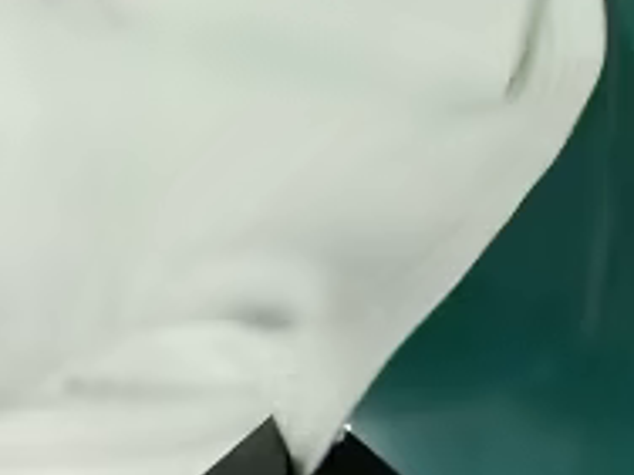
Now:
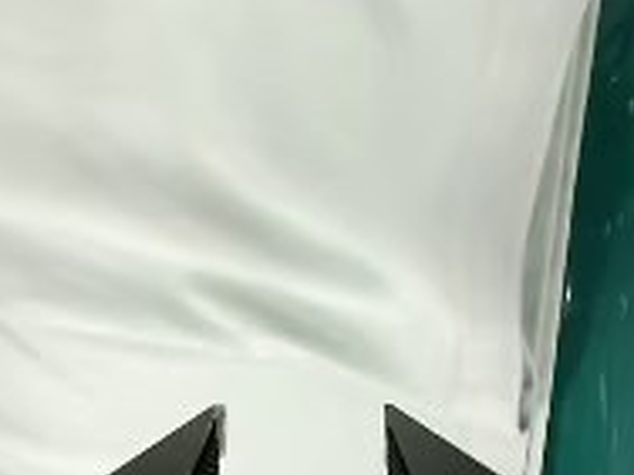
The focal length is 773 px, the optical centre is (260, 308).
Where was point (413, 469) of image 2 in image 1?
on the gripper
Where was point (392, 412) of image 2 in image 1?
on the gripper
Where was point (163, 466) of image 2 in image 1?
on the gripper
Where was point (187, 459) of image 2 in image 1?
on the gripper
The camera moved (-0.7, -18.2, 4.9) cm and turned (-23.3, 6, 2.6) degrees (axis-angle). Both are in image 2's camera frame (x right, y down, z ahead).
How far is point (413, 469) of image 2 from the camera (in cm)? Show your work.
Same point in image 1: it moves with the camera, so can't triangulate
Depth ≈ 13.5 cm
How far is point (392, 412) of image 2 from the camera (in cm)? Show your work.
Same point in image 1: it moves with the camera, so can't triangulate
Depth ≈ 16.2 cm
